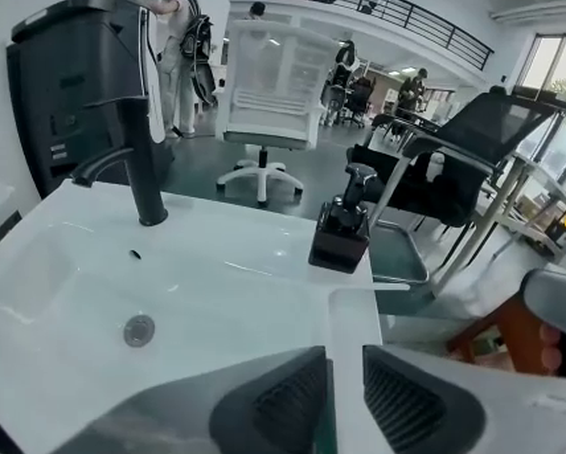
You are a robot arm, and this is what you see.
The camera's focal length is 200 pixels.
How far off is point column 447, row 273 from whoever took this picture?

roughly 0.686 metres

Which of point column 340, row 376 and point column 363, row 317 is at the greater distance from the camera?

point column 363, row 317

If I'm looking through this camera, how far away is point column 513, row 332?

roughly 0.404 metres

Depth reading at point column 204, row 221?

roughly 0.312 metres

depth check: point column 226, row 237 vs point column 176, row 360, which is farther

point column 226, row 237

